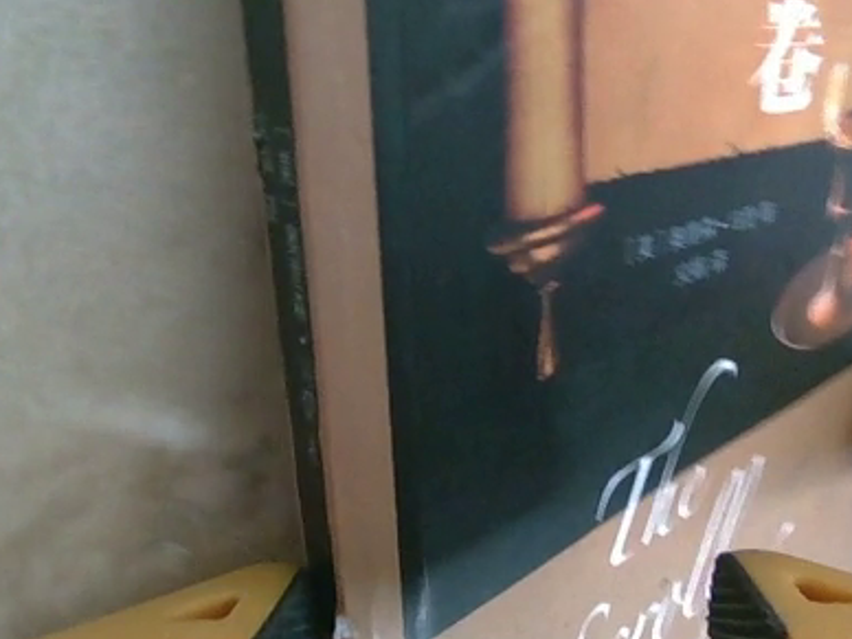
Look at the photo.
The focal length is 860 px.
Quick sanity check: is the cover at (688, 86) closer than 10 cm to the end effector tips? yes
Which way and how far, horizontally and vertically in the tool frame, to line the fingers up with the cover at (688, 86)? right 1.8 cm / up 5.0 cm
